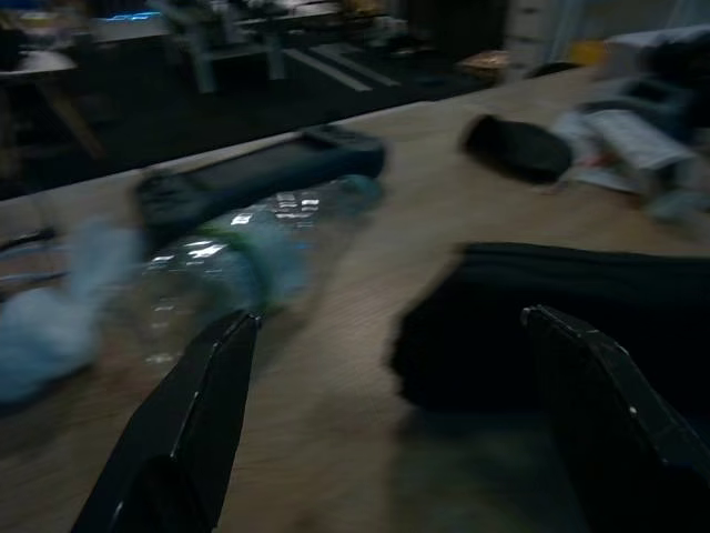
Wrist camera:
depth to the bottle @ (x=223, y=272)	235 millimeters
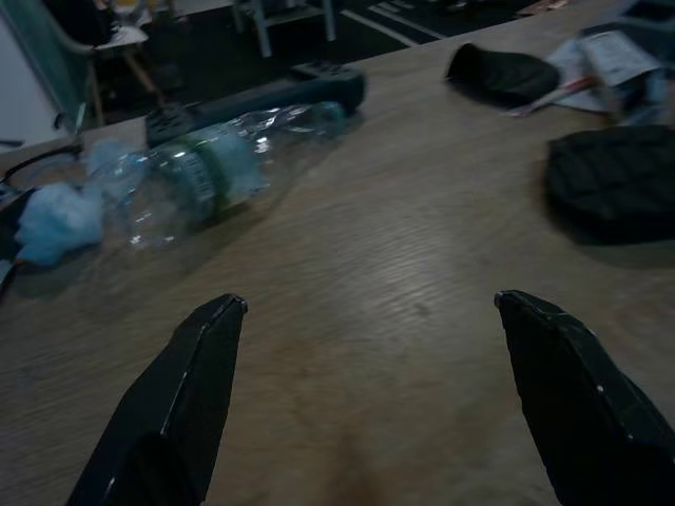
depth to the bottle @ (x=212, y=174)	295 millimeters
